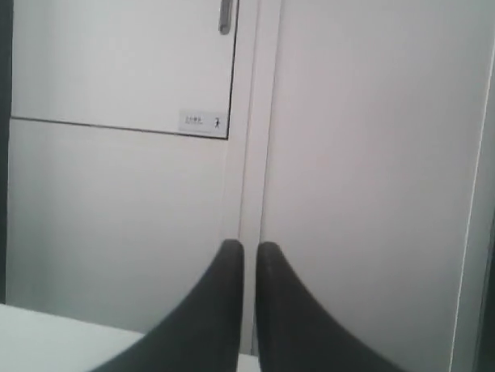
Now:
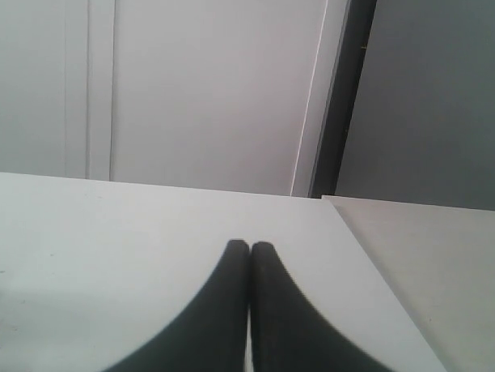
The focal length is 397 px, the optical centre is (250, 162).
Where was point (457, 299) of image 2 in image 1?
out of view
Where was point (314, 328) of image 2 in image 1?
on the gripper
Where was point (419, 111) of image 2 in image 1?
out of view
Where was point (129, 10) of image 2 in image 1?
[282, 176]
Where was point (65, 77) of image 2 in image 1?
[227, 233]
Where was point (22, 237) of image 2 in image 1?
out of view
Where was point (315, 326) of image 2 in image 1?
on the gripper
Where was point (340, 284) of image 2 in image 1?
out of view
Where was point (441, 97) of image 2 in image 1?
out of view
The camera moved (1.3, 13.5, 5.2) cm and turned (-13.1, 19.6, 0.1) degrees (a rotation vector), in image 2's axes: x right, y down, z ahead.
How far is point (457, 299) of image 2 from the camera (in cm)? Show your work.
Same point in image 1: out of view, so can't triangulate
Depth ≈ 49.5 cm
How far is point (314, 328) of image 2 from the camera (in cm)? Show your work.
Same point in image 1: it moves with the camera, so can't triangulate
Depth ≈ 6.9 cm
